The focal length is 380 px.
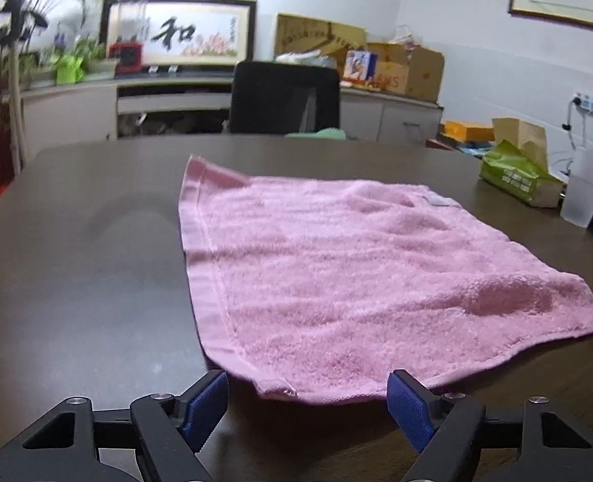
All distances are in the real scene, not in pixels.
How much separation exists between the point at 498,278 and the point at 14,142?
1.577 meters

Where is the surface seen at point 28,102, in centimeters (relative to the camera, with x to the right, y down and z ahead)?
(-110.0, -60.6, 124.1)

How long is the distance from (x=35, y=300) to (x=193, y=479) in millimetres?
220

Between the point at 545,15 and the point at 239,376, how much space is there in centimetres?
196.5

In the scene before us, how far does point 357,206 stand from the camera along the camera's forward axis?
0.399 m

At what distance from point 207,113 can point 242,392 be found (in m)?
1.795

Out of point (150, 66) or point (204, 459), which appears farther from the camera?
point (150, 66)

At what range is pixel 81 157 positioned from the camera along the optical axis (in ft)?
1.708

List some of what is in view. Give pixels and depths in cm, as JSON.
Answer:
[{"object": "black chair", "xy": [285, 97], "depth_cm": 151.3}, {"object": "pink towel", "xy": [352, 283], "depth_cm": 26.8}, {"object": "dark table", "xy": [68, 272], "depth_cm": 25.0}]

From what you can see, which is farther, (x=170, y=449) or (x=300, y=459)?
(x=300, y=459)

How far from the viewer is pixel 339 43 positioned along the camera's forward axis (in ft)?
7.238

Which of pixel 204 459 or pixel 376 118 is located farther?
pixel 376 118

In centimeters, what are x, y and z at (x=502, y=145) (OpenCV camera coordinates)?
(39.1, -19.5, 65.5)

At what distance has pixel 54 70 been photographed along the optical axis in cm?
130.3

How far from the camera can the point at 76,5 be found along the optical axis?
1500 millimetres

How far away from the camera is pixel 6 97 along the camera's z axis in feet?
3.991

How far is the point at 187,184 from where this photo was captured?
15.10 inches

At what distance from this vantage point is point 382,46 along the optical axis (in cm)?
203.6
